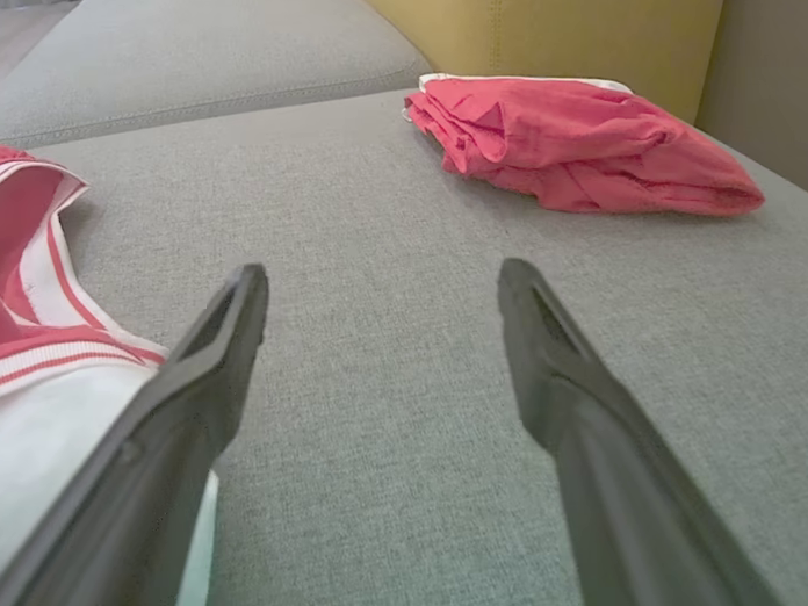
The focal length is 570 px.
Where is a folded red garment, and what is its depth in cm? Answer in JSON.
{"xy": [576, 146], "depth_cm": 27.4}
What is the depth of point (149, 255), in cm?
28.1
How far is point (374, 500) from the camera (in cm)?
18.0
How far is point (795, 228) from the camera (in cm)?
28.8
